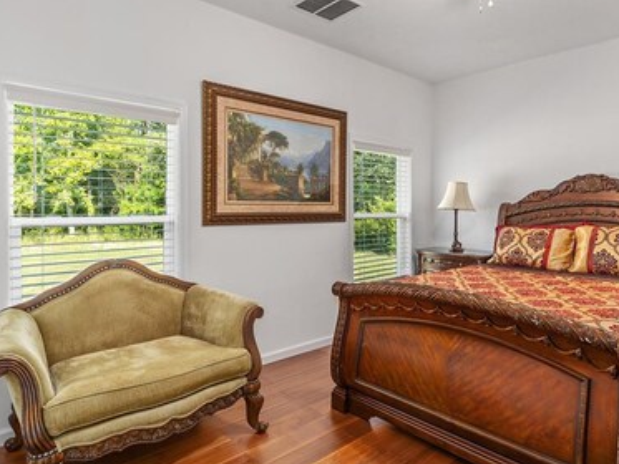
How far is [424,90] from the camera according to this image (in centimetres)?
491

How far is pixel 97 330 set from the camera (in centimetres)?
281

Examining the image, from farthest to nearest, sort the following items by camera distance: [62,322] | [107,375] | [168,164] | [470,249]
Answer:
1. [470,249]
2. [168,164]
3. [62,322]
4. [107,375]

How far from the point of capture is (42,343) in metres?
2.53

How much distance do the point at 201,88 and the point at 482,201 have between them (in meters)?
2.99

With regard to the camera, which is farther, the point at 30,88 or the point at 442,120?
the point at 442,120

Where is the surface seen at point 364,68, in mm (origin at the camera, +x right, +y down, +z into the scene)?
(565, -1616, 4299)

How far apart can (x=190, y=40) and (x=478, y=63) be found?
276 cm

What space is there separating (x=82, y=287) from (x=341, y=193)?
2.20 meters

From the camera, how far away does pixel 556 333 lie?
1745 mm

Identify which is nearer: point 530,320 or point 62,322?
point 530,320

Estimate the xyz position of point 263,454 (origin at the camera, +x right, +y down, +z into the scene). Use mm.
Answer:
(-210, 1146, 2458)

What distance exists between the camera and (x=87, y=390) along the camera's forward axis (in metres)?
2.16

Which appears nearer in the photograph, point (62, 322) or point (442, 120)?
point (62, 322)

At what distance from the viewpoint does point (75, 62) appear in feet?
9.46

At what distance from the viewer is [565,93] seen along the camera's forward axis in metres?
3.82

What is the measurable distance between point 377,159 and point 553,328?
312 cm

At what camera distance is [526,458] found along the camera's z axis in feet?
6.18

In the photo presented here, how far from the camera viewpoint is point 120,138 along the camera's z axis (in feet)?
10.2

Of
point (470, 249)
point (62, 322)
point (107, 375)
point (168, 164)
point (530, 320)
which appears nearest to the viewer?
point (530, 320)

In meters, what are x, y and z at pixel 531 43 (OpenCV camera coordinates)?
(2.00, -1.69, 3.65)

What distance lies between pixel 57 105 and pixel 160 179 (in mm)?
725

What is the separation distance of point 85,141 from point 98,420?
1659mm
